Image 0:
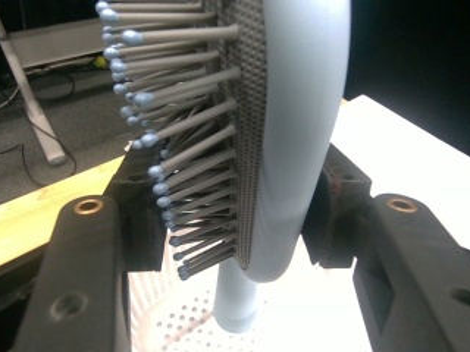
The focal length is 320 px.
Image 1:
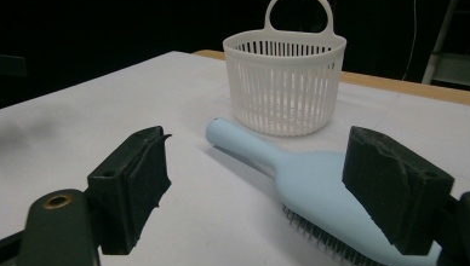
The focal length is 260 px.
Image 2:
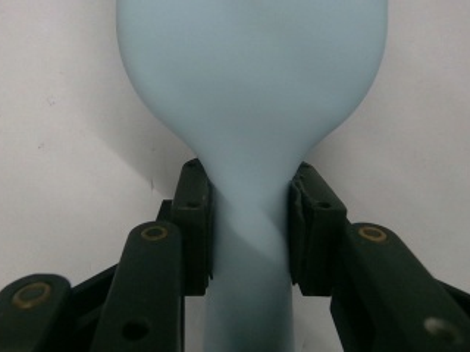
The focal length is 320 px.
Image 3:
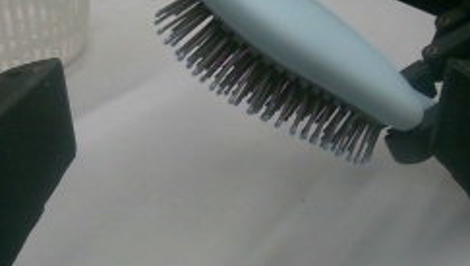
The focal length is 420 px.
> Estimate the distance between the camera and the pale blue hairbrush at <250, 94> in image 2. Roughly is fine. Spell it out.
three inches
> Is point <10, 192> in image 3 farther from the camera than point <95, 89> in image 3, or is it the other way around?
point <95, 89> in image 3
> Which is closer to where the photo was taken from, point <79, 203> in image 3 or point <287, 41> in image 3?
point <287, 41> in image 3
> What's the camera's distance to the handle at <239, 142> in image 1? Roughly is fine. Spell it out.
ten inches
